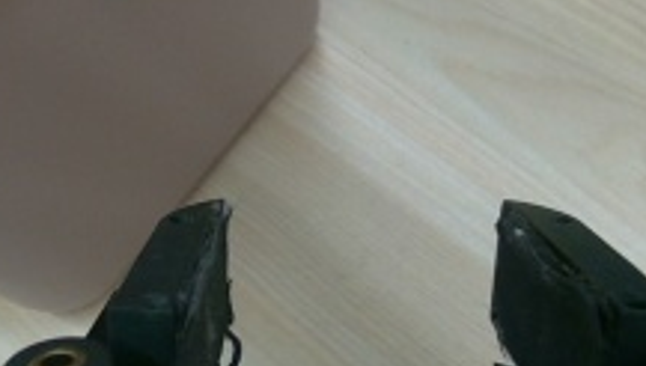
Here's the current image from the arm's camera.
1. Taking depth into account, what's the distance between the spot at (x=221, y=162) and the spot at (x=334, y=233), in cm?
4.7
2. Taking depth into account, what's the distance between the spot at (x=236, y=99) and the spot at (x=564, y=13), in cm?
12.8
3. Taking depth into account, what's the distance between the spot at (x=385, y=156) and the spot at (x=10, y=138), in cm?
12.5
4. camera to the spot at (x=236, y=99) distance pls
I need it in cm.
21.1
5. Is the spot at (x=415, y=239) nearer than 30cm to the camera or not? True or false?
true
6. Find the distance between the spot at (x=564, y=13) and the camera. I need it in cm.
24.5
